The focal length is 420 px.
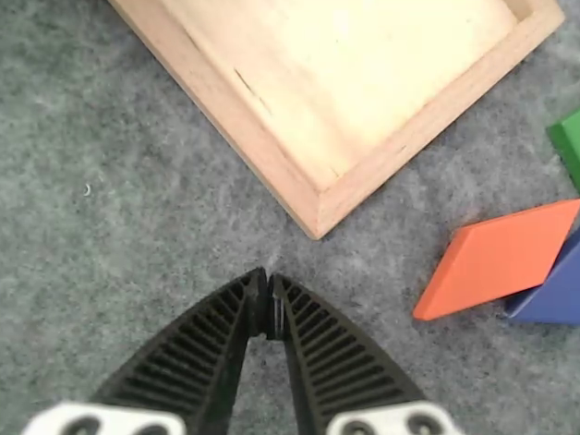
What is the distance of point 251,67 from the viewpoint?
0.14 metres

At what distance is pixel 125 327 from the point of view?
5.09 inches

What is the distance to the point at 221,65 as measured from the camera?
136 mm

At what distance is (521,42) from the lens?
0.507 ft

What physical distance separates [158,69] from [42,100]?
0.04m

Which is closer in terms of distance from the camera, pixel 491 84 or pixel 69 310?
pixel 69 310

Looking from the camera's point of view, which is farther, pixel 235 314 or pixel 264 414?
pixel 264 414

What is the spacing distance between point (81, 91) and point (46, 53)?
0.02 m

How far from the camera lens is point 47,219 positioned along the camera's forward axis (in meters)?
0.13

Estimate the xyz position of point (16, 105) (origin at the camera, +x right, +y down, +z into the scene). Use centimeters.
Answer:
(-8.3, -3.4, 12.7)

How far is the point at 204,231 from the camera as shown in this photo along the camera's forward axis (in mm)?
135

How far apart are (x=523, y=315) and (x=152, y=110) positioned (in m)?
0.14

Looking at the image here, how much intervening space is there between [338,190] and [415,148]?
1.24 inches

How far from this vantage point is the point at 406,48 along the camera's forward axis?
0.15m

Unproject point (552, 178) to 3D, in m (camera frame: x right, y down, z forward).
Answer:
(0.098, -0.015, 0.159)

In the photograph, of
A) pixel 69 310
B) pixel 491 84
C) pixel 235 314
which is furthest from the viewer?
pixel 491 84

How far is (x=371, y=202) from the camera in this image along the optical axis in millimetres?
145

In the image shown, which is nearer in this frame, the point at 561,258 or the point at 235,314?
the point at 235,314

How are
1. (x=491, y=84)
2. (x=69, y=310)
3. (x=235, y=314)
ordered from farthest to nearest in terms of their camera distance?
1. (x=491, y=84)
2. (x=69, y=310)
3. (x=235, y=314)

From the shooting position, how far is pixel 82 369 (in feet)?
0.42

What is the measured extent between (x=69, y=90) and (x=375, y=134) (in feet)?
0.33

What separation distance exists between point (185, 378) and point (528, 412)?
132mm

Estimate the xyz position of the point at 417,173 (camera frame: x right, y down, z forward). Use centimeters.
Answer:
(4.5, -1.6, 14.8)
